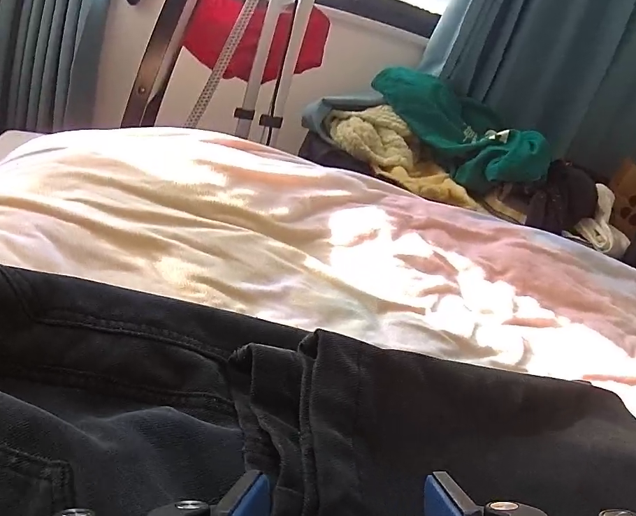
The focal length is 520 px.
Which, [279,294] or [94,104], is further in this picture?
[94,104]

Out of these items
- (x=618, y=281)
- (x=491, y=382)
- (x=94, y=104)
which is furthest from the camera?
(x=94, y=104)

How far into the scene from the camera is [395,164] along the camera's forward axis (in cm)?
146.0

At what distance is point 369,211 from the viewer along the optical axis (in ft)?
1.935

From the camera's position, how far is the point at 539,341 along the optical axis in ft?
1.646

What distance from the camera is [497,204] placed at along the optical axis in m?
1.452

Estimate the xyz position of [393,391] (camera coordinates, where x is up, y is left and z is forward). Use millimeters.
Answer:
(-72, -41, 275)

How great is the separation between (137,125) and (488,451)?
2.986 feet

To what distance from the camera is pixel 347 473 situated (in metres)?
0.225

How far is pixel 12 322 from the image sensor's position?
0.247m

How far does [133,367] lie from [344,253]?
11.36 inches

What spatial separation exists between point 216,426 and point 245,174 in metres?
0.362

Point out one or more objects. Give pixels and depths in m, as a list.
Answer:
- red cloth (214,28): 1.216 m
- bed (217,221): 0.488 m
- black jeans (29,375): 0.238 m

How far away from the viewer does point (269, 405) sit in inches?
10.16

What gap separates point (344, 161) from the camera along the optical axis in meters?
1.433

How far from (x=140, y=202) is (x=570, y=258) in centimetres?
58.4

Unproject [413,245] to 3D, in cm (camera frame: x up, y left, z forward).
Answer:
(1.5, -10.3, 56.6)

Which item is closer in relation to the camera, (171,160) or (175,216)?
(175,216)
